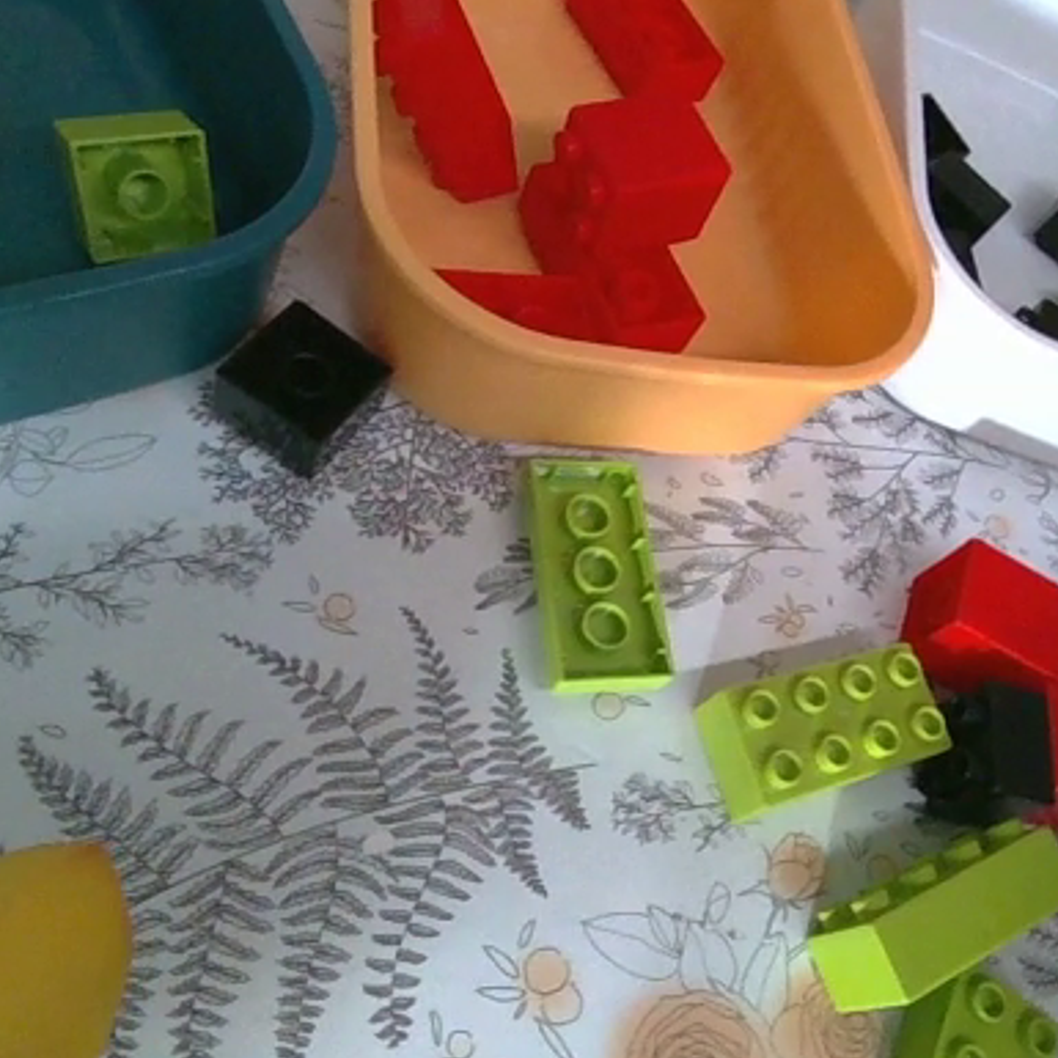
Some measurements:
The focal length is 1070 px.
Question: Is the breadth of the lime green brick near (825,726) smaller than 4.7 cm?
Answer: yes

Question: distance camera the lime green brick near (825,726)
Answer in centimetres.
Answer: 28.0 cm

